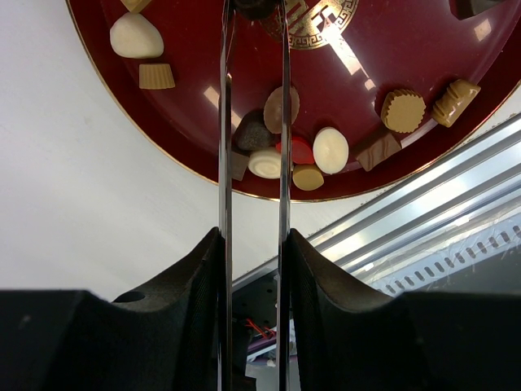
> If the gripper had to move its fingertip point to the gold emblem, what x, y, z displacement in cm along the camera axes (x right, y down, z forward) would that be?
(3.4, -13.8, 6.5)
